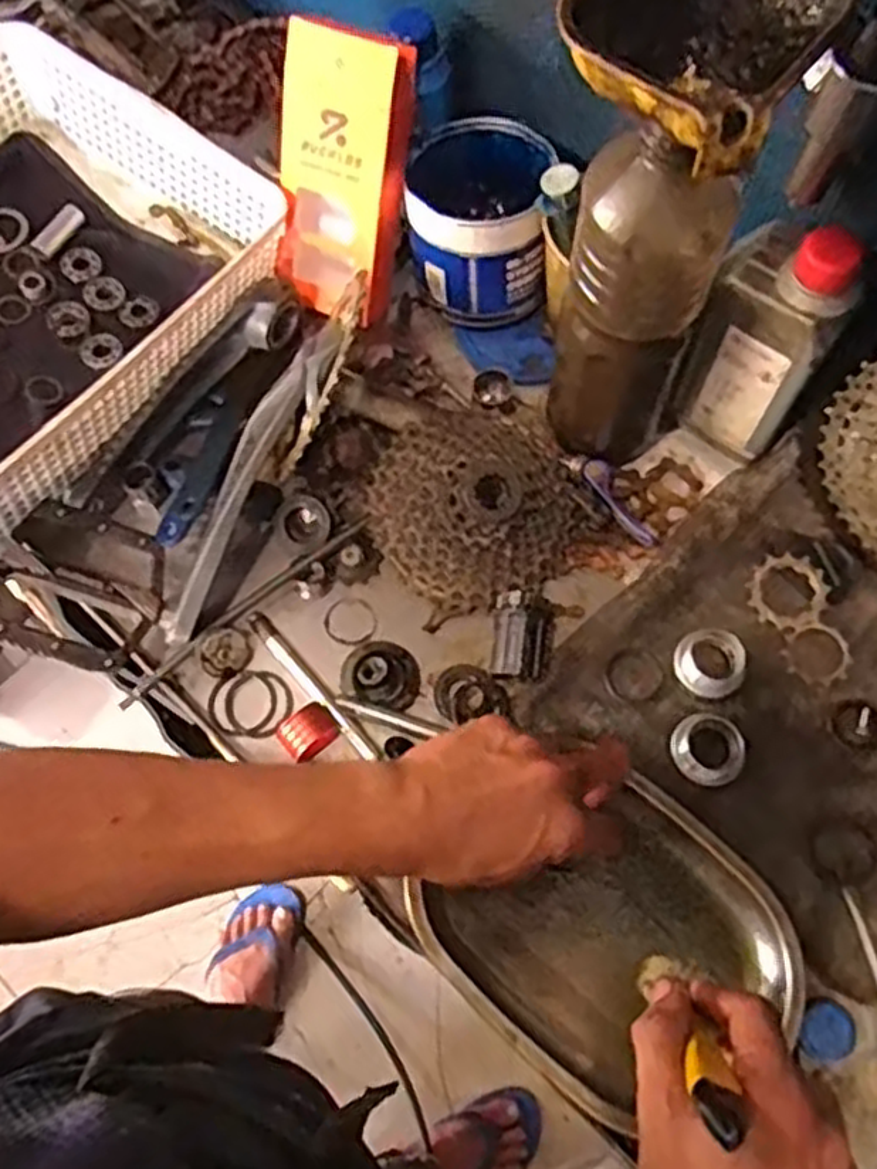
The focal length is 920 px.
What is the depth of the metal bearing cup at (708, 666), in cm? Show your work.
Edge pixels: (672, 664), (747, 664)
Actual span ≈ 4.6 cm
Span in the image = 747 - 672 = 75 px
Depth = focal length · actual span / span in the image = 920 · 4.6 / 75 = 56.4 cm
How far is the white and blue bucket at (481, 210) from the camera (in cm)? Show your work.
Edge pixels: (481, 115), (480, 329)
Actual span ≈ 14.8 cm
Span in the image = √((481 - 480)² + (329 - 115)²) = 214 px
Depth = focal length · actual span / span in the image = 920 · 14.8 / 214 = 63.6 cm
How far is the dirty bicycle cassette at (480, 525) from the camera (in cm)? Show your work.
Edge pixels: (412, 422), (538, 589)
Actual span ≈ 13.4 cm
Span in the image = √((538 - 412)² + (589 - 422)²) = 209 px
Depth = focal length · actual span / span in the image = 920 · 13.4 / 209 = 59.0 cm
